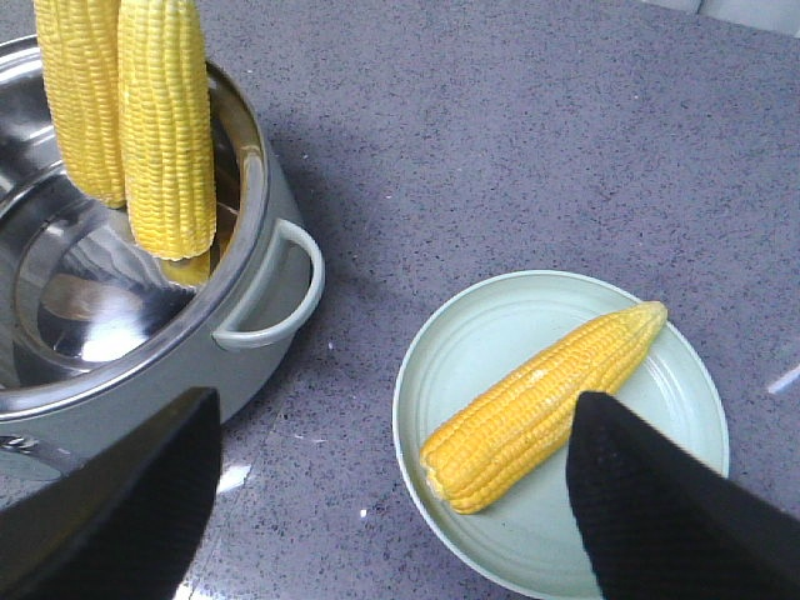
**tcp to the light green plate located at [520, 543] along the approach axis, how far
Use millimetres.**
177

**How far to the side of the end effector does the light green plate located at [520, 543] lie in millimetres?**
right: 70

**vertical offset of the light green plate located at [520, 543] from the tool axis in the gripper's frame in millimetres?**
down: 199

